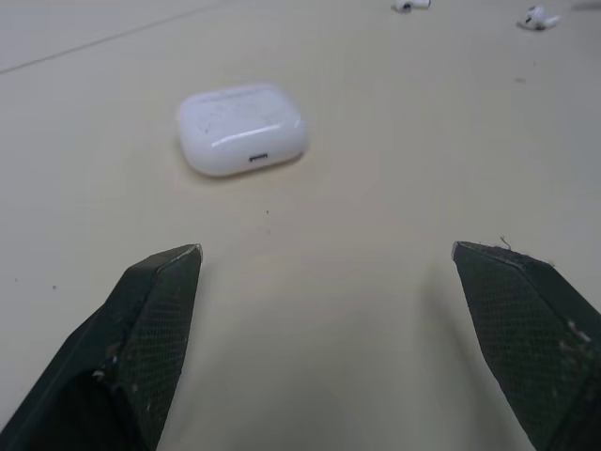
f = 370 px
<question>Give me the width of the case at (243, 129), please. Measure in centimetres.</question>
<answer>Around 4.8 cm, I'd say.</answer>
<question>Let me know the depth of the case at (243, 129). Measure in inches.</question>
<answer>That's 5.6 in.</answer>
